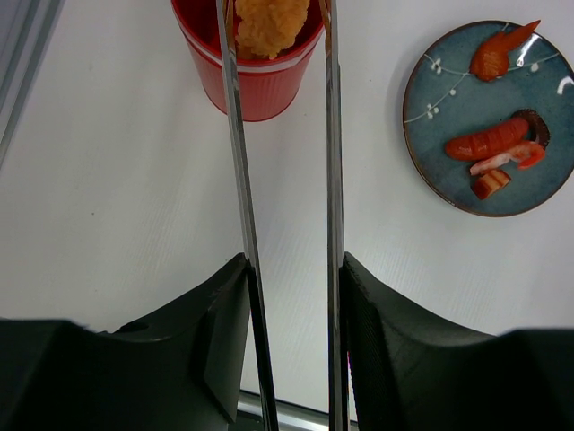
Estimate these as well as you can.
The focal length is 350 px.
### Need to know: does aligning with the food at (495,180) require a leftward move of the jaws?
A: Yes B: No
B

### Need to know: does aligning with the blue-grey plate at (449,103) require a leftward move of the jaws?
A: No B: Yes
A

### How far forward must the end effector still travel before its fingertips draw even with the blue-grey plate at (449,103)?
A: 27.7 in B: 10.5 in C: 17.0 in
B

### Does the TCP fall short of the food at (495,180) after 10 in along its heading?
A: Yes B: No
B

